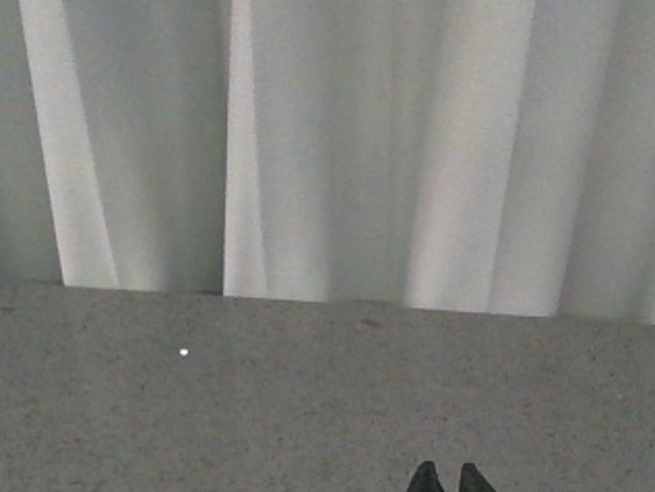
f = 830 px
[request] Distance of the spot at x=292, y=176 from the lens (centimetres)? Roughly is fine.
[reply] around 63 centimetres
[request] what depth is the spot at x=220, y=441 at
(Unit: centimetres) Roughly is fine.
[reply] around 52 centimetres
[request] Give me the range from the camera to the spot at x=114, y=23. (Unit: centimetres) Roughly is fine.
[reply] around 59 centimetres
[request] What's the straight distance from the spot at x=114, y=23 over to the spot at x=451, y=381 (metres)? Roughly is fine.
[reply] around 0.34 metres
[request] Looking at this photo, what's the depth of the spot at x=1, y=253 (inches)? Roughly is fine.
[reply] around 28 inches
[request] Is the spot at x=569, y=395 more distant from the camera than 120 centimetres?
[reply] no
